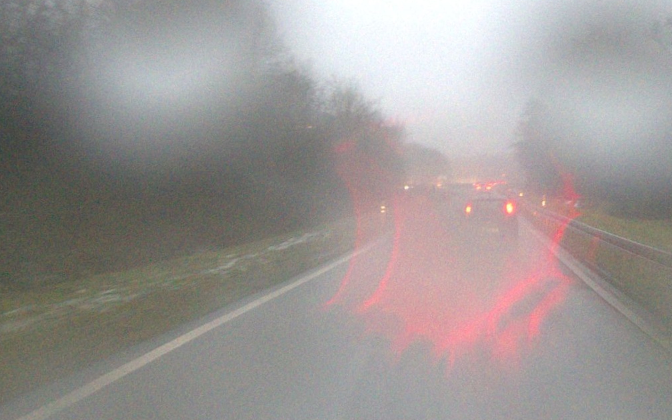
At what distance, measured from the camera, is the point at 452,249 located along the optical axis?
2937cm

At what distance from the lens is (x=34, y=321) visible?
44.0ft

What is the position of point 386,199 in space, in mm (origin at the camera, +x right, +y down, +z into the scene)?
(2129, -417, 45559)

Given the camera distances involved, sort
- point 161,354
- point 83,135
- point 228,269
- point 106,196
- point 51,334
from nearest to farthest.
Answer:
point 161,354
point 51,334
point 228,269
point 83,135
point 106,196

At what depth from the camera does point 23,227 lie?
25591 mm

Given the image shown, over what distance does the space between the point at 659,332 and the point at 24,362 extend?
7.27 meters

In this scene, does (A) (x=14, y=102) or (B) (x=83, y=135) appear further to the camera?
(B) (x=83, y=135)

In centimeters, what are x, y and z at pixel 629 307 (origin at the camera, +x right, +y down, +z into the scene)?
(423, 134, 1547)

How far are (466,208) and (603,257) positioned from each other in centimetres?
645

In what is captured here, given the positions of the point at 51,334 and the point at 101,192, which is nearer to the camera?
the point at 51,334

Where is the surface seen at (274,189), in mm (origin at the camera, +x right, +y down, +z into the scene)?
(-2817, -893, 49538)

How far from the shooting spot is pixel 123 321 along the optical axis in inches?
532

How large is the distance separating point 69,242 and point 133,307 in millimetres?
11394

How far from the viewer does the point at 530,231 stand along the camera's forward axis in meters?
29.4

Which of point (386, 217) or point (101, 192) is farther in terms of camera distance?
point (386, 217)

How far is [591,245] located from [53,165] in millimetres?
13521

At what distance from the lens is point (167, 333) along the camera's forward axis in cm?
1232

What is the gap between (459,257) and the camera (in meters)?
29.5

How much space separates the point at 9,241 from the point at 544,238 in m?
14.3

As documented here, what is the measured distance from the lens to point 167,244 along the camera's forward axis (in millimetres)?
32348

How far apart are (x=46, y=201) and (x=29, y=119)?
14.9 feet

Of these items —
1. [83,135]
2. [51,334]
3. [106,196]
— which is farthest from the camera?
[106,196]

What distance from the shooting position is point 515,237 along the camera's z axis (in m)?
29.4
